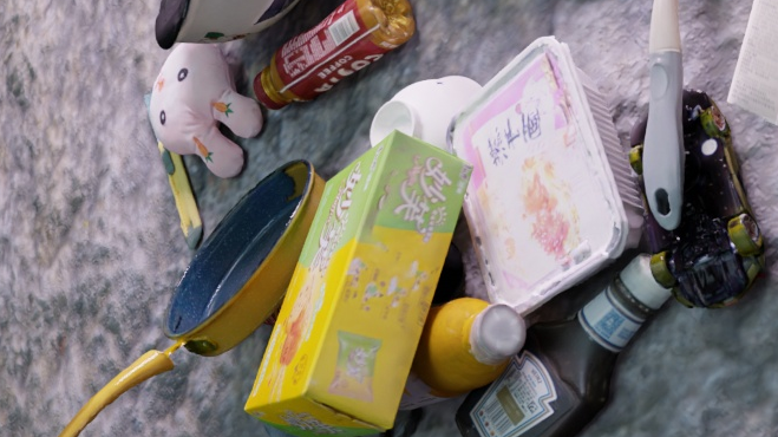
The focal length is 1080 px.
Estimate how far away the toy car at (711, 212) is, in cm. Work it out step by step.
Opposite edges: (683, 92), (743, 295)
Real span ~ 14.0 cm
Span in pixels = sqrt((743 - 683)**2 + (295 - 92)**2) = 212 px
Distance from the camera = focal length * real span / span in pixels = 1080 * 14.0 / 212 = 71.3 cm
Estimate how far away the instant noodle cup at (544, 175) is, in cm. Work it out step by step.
Opposite edges: (542, 36), (540, 306)
Real span ~ 19.5 cm
Span in pixels = sqrt((542 - 540)**2 + (306 - 36)**2) = 270 px
Distance from the camera = focal length * real span / span in pixels = 1080 * 19.5 / 270 = 78.0 cm
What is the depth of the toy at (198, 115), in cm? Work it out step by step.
Opposite edges: (156, 77), (262, 129)
Real span ~ 12.2 cm
Span in pixels = sqrt((262 - 156)**2 + (129 - 77)**2) = 118 px
Distance from the camera = focal length * real span / span in pixels = 1080 * 12.2 / 118 = 111.7 cm
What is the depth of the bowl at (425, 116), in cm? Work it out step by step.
Opposite edges: (370, 143), (481, 86)
Real span ~ 10.2 cm
Span in pixels = sqrt((481 - 370)**2 + (143 - 86)**2) = 125 px
Distance from the camera = focal length * real span / span in pixels = 1080 * 10.2 / 125 = 88.1 cm
